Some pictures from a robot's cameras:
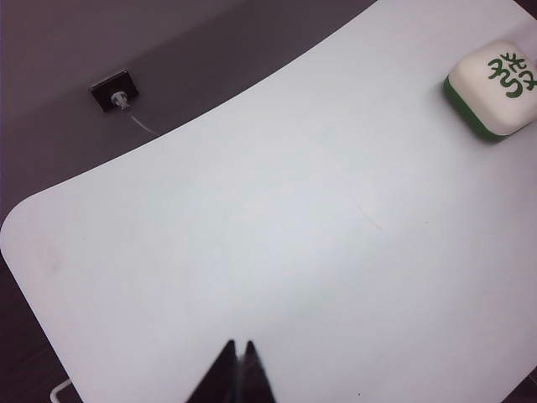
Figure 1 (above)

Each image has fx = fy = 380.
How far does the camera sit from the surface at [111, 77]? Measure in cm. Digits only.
76.7
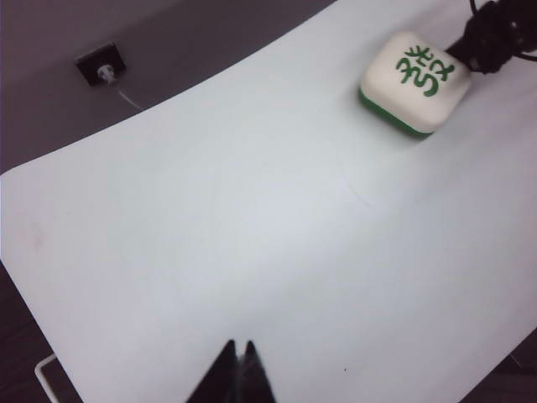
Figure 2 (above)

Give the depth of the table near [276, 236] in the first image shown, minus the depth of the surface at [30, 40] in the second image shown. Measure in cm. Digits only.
-22.9
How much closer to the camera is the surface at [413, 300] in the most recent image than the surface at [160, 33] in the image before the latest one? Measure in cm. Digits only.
35.9
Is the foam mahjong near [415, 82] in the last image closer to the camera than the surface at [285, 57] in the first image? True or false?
True.
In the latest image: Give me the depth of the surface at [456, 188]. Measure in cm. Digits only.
43.8
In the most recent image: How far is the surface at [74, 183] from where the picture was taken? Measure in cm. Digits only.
40.6
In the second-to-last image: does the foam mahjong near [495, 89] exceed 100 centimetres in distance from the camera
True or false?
False.
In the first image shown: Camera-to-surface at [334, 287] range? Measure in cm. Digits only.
40.5
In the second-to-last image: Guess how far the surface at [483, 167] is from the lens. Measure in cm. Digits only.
45.7
